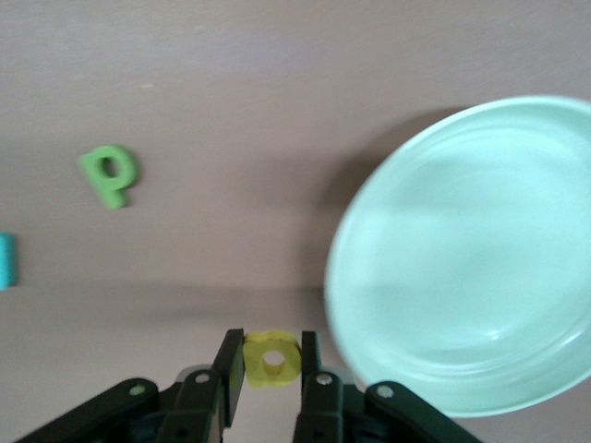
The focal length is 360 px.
* **pixel column 167, row 100 observed depth:** 18.8 cm
* **pixel column 105, row 307 z distance from camera:** 22.3 cm
* **point-to-point distance pixel column 105, row 307–pixel column 297, row 54:** 18.9 cm
* **depth of pixel column 468, row 53:** 18.9 cm
